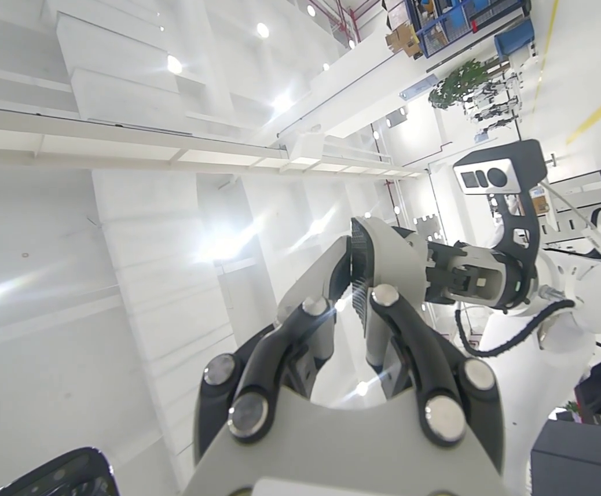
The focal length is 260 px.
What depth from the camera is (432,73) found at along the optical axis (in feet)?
13.792

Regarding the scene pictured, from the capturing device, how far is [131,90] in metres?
3.646

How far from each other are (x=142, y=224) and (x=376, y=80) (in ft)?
15.603

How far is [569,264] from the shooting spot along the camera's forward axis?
0.694ft

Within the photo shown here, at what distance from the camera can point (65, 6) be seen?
3.298 meters

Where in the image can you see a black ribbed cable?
(491, 353)

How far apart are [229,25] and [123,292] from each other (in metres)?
4.877

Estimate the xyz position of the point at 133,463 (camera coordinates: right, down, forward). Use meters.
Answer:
(-1.901, 2.547, 3.669)

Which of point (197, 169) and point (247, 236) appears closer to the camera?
point (197, 169)

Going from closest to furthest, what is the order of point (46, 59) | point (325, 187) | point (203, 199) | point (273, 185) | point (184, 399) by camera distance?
point (46, 59) → point (184, 399) → point (203, 199) → point (273, 185) → point (325, 187)

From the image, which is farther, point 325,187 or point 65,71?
point 325,187

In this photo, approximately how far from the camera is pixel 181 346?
13.911 ft

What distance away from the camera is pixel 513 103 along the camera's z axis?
15.538 feet

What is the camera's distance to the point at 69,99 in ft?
10.984

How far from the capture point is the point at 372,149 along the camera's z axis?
693.7 cm

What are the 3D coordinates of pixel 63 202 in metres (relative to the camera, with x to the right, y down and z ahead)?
(-2.750, -0.567, 3.683)

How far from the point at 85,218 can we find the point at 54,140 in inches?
40.13
